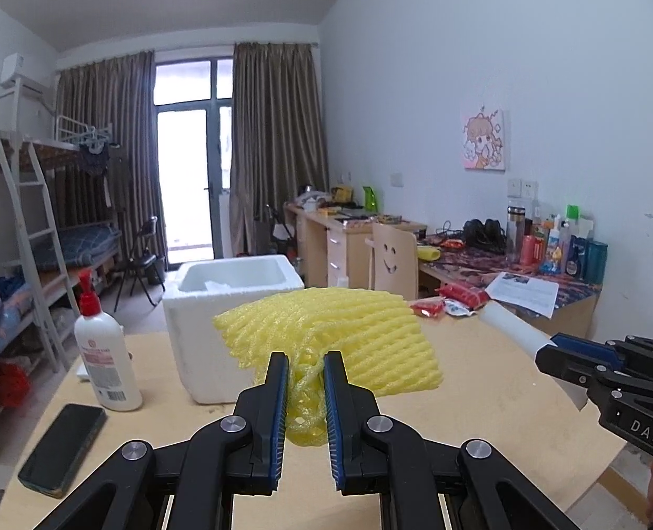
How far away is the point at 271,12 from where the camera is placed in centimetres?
292.9

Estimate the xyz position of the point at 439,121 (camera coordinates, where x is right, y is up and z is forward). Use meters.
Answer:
(0.681, 0.859, 1.721)

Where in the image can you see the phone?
(62,447)

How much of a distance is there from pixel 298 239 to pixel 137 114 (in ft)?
7.964

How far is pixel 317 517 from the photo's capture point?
23.4 cm

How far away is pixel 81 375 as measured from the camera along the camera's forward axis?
39.4 centimetres

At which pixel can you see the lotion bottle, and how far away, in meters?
[105, 353], 0.327 meters

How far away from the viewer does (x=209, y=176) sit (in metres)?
3.587

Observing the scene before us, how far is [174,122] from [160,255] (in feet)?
5.289

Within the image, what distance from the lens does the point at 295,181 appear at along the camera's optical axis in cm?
371.4

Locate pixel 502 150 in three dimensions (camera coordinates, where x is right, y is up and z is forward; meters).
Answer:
(0.836, 0.541, 1.299)

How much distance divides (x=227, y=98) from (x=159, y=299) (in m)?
2.482

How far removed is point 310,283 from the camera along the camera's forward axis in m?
2.838

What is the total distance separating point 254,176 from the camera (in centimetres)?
354.5

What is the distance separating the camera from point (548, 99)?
976 millimetres

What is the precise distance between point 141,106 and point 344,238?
3.000m

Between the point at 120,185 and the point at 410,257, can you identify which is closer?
the point at 410,257

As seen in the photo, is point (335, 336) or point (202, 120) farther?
point (202, 120)

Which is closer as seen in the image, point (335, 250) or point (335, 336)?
point (335, 336)

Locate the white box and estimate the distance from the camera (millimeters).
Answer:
[199, 343], 365 millimeters

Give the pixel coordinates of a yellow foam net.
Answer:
(323, 340)

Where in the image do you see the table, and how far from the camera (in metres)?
(460, 385), 0.435 metres
